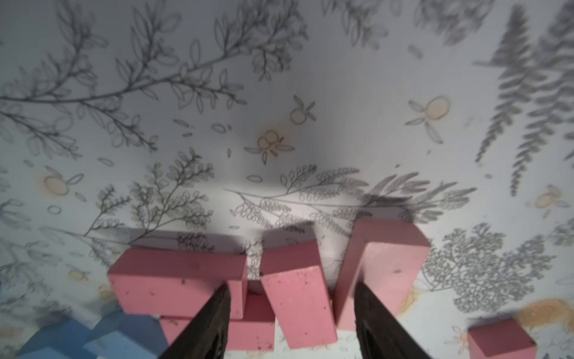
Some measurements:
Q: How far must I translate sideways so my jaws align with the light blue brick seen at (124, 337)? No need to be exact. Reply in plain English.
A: Best guess: 4 inches to the left.
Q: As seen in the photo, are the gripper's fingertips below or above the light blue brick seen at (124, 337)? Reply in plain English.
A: In the photo, the gripper's fingertips are above the light blue brick seen at (124, 337).
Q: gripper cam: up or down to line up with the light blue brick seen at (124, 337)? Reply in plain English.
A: Nudge it down.
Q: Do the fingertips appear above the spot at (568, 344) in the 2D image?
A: Yes.
